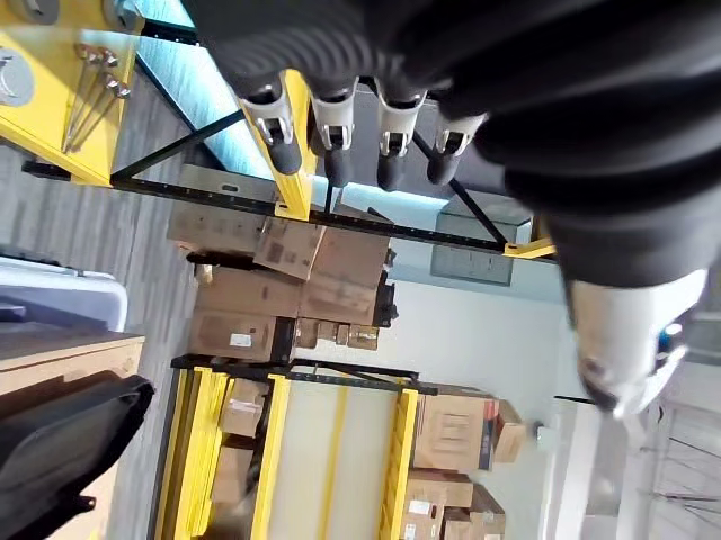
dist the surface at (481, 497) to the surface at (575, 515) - 82.7 cm
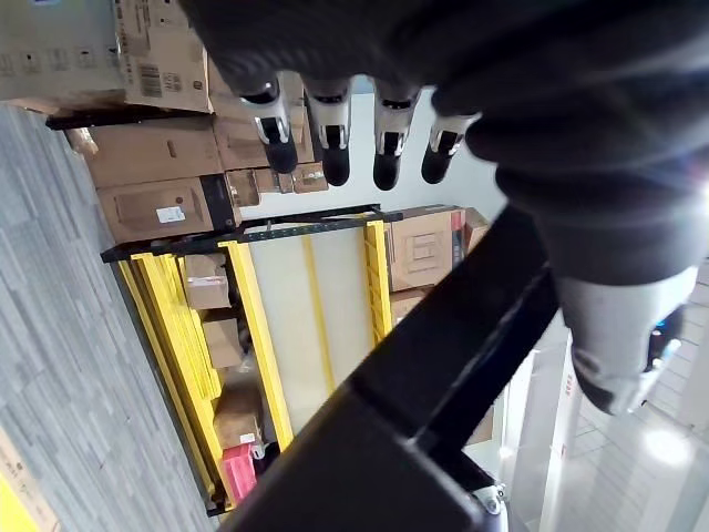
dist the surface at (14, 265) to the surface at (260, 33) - 120.8 cm
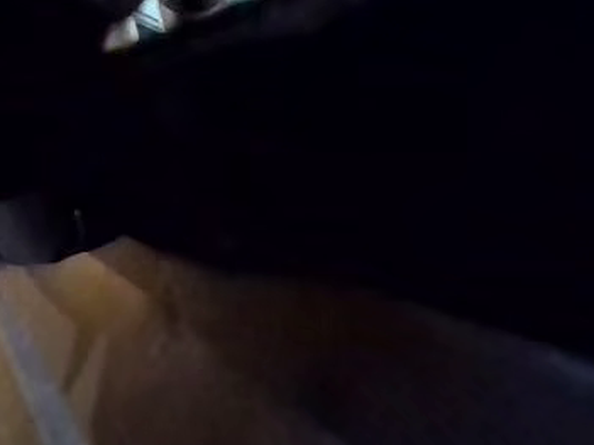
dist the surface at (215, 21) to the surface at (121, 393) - 10.1 cm
